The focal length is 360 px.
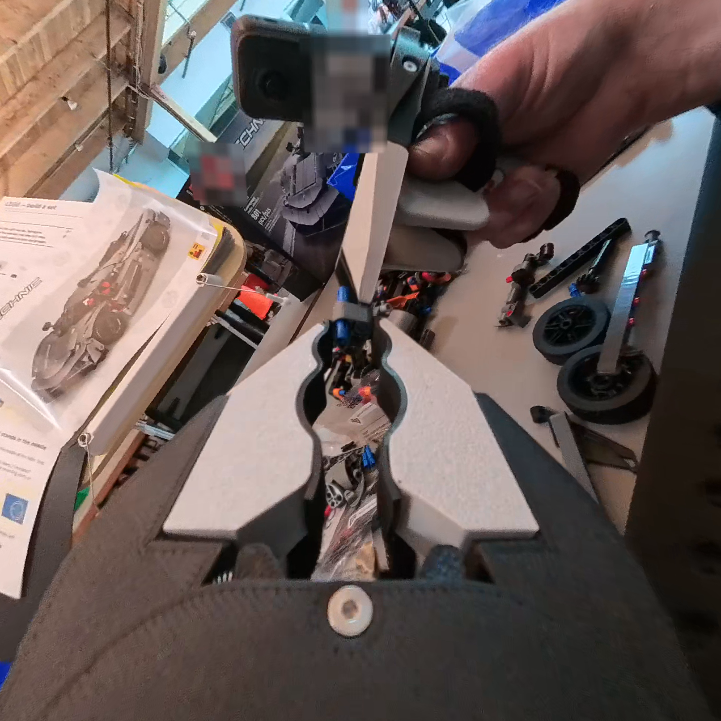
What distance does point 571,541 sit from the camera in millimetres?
62

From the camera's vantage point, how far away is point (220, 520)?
6.4 cm

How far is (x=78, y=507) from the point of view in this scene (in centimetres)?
155.8

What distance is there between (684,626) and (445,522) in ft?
0.392

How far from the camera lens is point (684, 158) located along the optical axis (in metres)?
0.242

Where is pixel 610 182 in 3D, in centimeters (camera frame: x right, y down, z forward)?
(18.9, -13.6, 27.8)

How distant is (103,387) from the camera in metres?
0.347

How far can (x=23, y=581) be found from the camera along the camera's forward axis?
13.56 inches

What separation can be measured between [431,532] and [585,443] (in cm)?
16.1

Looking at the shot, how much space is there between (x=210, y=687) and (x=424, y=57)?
20.4 cm

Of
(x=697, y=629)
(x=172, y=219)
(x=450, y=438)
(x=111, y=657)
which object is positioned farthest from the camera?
(x=172, y=219)

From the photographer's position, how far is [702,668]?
112mm

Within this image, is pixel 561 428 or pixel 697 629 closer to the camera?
pixel 697 629

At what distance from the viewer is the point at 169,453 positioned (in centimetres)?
7.7

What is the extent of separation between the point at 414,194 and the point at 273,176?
20.37 inches

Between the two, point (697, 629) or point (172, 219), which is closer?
point (697, 629)

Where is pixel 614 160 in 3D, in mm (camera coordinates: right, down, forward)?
(199, -158, 287)
